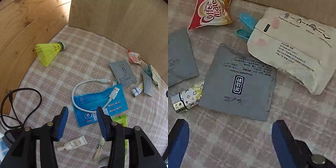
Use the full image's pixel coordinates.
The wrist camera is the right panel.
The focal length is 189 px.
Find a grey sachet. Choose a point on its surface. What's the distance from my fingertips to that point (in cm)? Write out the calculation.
Where the fingertips would meet: pixel (230, 124), depth: about 12.9 cm
Grey sachet: pixel (238, 85), depth: about 18.9 cm
Ahead = object depth - fingertip depth = 18.9 - 12.9 = 6.0 cm
Right of the fingertips: about 0.8 cm
Down from the fingertips: about -2.4 cm
Total distance = sqrt(ahead^2 + right^2 + down^2) = sqrt(6.0^2 + 0.8^2 + (-2.4)^2) = 6.5 cm
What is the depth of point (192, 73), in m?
0.210
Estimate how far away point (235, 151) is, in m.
0.171
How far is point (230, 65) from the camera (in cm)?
19.8
